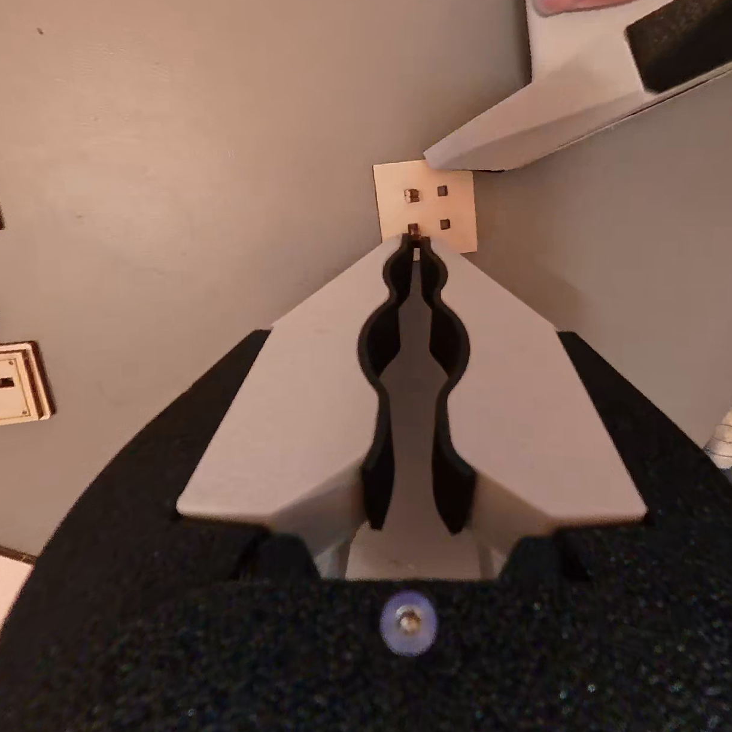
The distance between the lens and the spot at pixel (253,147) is 13.9 centimeters.
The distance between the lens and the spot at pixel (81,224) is 14.4 centimeters.
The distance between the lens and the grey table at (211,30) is 12.5 centimeters.
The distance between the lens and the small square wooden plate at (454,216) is 15.1 centimeters.
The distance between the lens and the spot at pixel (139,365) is 16.3 centimeters.
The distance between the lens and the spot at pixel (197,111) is 13.4 centimeters.
